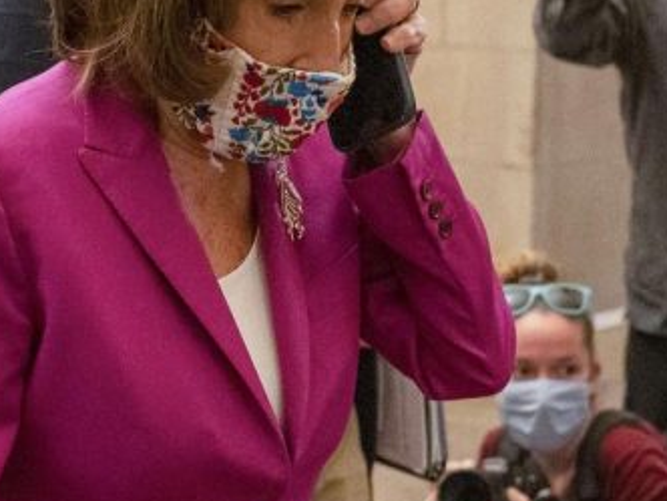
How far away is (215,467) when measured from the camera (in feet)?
4.77

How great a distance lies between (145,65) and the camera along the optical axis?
1437mm

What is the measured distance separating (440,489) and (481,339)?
866mm

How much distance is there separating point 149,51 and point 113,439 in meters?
0.33

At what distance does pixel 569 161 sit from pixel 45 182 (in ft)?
13.9

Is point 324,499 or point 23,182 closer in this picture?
point 23,182

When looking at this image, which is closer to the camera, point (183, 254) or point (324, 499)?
point (183, 254)

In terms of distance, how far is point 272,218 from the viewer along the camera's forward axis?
5.27ft

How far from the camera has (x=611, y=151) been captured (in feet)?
18.5

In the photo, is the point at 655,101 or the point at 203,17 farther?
the point at 655,101

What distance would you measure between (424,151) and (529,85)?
12.5 ft

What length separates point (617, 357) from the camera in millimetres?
5663

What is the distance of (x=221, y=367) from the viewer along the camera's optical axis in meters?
1.47

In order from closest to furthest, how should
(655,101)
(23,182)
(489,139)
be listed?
(23,182) → (655,101) → (489,139)

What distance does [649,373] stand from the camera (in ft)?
12.2

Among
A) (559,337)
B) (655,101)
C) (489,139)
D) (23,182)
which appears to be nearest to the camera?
(23,182)

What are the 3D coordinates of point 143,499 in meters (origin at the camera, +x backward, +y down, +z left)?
(-1.45, 0.22, 0.17)

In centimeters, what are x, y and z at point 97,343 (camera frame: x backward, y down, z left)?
(-142, 8, 20)

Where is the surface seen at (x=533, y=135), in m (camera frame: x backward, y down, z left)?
(-5.42, -0.38, -0.66)

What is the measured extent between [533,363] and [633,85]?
3.69ft

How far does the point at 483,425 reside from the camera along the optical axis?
553 cm

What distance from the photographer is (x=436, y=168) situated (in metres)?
1.67

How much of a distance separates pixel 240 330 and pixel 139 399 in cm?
14
